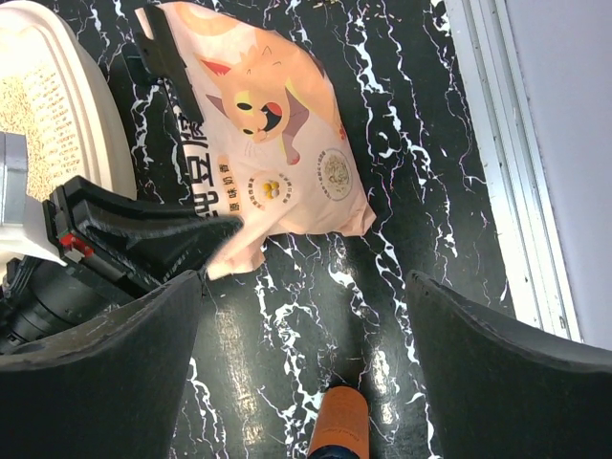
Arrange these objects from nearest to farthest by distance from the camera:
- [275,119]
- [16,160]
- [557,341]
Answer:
1. [557,341]
2. [16,160]
3. [275,119]

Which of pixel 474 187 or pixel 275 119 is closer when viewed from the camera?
pixel 275 119

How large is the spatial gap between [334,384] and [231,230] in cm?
24.7

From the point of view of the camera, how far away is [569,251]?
0.393m

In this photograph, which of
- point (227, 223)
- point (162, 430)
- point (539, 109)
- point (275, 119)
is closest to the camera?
point (162, 430)

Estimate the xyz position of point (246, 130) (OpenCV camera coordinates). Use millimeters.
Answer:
(-56, -90, 327)

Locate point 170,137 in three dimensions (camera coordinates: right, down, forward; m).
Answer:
(-0.173, -0.120, 0.463)

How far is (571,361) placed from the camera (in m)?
0.062

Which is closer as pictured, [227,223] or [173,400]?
[173,400]

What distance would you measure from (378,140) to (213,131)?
0.649 ft

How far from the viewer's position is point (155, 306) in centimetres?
10.5

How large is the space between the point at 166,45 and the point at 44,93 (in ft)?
0.598

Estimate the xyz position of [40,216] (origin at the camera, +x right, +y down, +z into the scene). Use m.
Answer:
(-0.163, -0.010, 0.224)

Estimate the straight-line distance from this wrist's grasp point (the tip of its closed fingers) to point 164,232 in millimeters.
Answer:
154

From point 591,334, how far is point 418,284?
0.377m

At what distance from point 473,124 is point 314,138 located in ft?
0.620

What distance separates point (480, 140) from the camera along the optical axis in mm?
411

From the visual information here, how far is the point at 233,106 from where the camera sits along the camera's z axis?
1.070 ft

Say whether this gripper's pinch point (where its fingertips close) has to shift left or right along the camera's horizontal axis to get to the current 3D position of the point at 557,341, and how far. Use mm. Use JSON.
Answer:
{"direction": "right", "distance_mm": 56}

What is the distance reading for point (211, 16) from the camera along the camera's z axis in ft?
1.038

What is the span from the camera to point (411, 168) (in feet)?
1.382

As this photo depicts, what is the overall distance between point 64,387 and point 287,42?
1.154 ft

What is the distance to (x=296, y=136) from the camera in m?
0.345

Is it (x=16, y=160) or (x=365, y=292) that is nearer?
(x=16, y=160)

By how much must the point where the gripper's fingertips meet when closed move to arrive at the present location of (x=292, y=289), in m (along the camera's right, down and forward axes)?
(-0.019, 0.047, 0.296)

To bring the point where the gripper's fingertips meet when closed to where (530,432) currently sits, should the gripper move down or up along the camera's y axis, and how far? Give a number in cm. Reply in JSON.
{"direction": "down", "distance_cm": 1.8}

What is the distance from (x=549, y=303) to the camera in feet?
1.328
